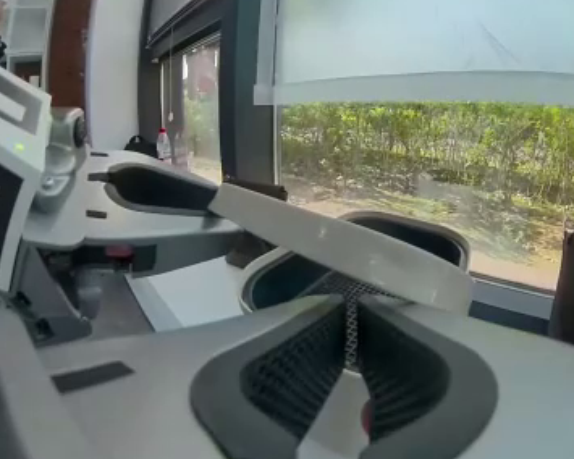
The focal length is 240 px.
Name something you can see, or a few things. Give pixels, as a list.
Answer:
- container (406, 235)

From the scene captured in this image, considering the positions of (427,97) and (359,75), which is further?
(359,75)

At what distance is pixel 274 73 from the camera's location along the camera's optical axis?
0.544 metres

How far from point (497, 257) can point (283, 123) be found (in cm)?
58.0

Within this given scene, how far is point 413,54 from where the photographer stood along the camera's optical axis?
303 millimetres

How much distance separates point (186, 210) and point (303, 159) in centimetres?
48.2

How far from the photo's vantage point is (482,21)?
0.202m

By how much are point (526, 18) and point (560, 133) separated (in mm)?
190

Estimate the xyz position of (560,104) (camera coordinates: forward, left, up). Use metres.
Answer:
(0.172, -0.374, 0.161)

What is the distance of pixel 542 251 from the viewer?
28.3 centimetres

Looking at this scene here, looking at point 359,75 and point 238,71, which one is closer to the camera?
point 359,75

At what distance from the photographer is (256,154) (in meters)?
0.600

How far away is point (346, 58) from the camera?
39.5 centimetres

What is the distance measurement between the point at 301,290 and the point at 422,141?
333mm

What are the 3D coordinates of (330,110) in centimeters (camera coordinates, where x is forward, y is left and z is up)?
(48.7, -8.8, 26.0)

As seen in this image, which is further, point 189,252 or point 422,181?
point 422,181

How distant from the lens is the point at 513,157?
27.1cm

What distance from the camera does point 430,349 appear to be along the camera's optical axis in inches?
2.45
